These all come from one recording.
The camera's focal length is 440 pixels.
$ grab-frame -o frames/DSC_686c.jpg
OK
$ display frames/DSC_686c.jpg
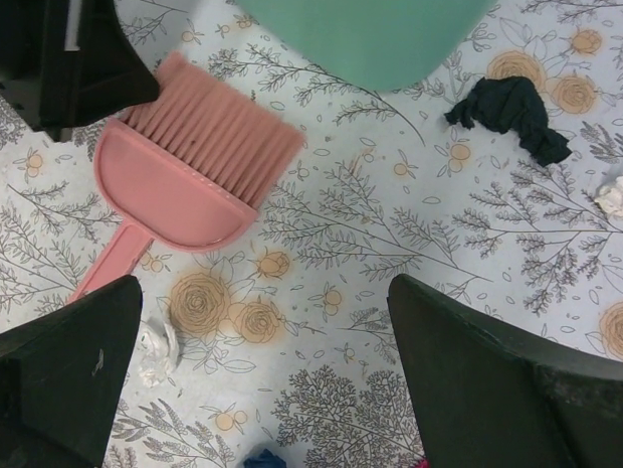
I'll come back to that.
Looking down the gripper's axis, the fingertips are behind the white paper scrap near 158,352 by 3.5 centimeters.
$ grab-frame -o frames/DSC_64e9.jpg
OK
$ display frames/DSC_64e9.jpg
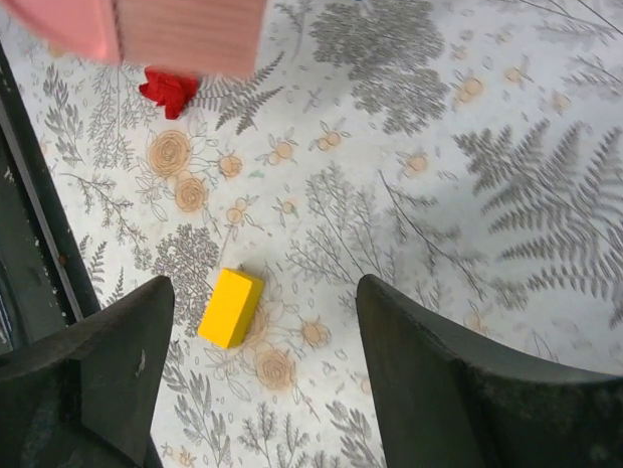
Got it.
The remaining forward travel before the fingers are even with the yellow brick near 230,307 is 6.8 centimeters.
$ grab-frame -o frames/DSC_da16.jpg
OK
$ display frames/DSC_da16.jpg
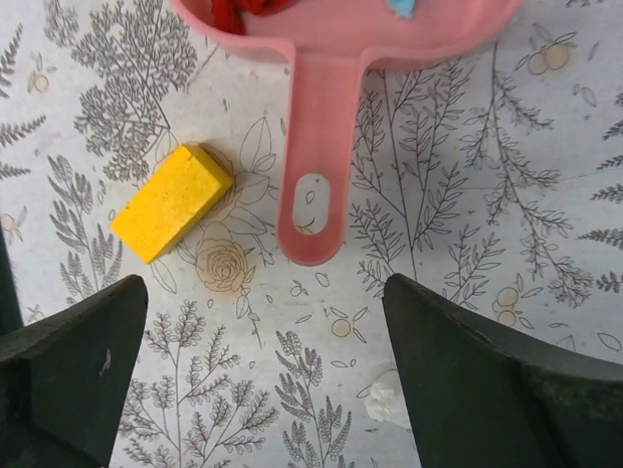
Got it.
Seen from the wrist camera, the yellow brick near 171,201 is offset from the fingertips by 4.0 centimeters to the left.
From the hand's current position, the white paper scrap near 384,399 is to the right.
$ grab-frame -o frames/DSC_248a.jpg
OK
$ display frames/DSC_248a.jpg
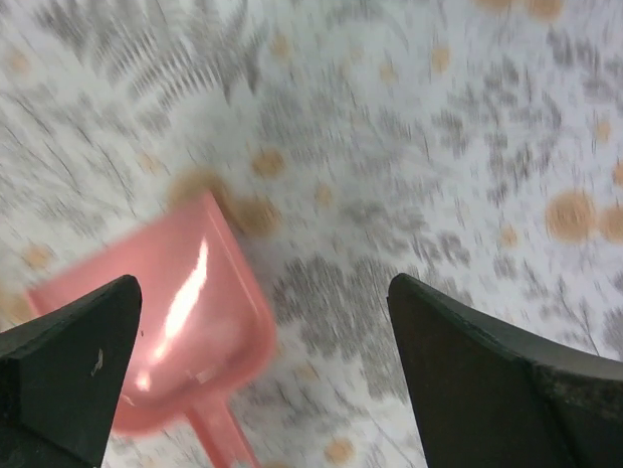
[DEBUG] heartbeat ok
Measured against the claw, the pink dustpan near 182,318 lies left.
